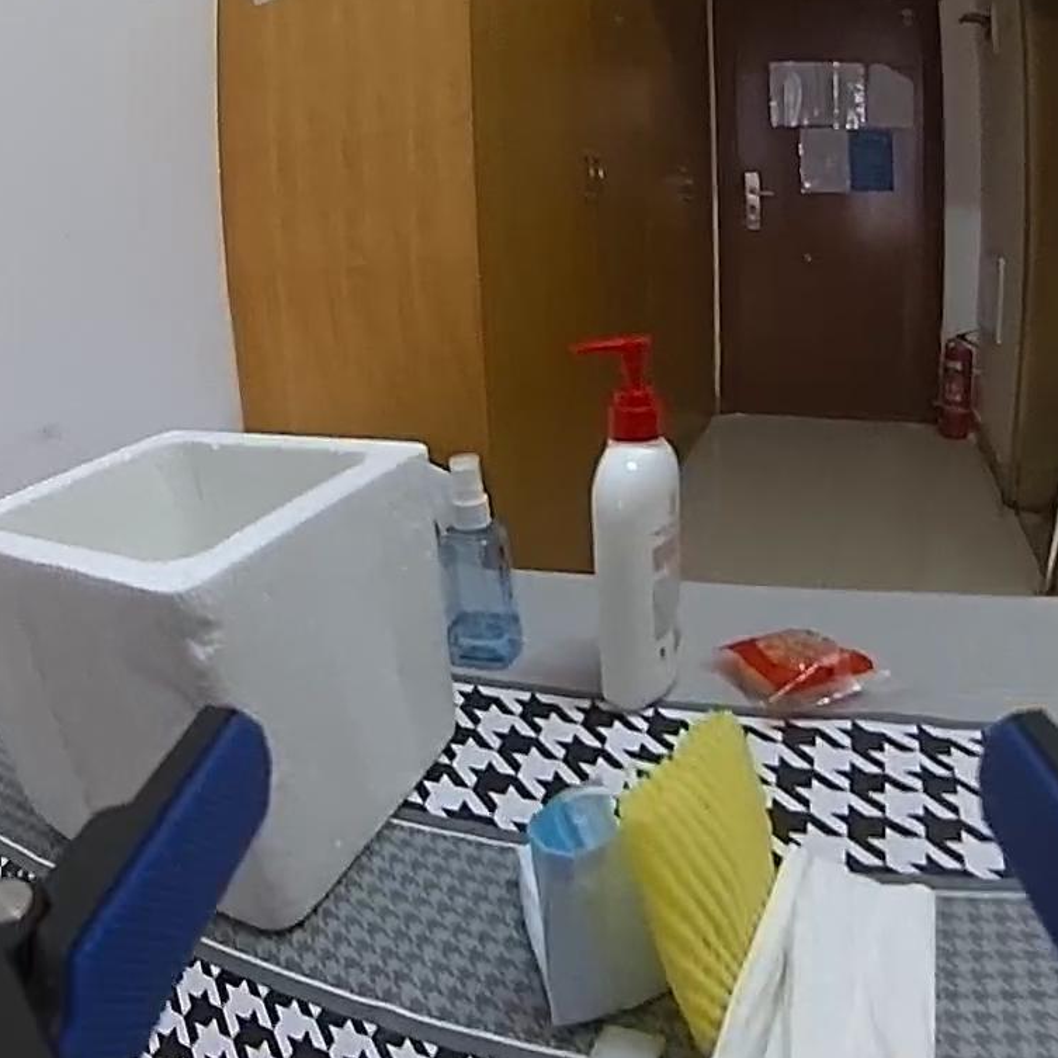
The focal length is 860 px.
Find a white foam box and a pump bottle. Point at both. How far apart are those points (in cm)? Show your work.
White foam box: pixel (215, 637), depth ≈ 26.1 cm
Pump bottle: pixel (637, 552), depth ≈ 43.8 cm
Gap across the image ≈ 14.3 cm
Depth gap = 43.8 - 26.1 = 17.7 cm
Distance = √(gap across the image² + depth gap²) = √(14.3² + 17.7²) = 22.8 cm
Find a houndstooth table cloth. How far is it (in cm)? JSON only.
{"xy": [904, 777], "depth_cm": 38.9}
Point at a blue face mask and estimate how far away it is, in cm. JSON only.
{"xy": [588, 918], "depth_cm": 23.8}
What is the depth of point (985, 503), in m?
2.82
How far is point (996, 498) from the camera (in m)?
2.88
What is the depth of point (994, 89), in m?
2.94
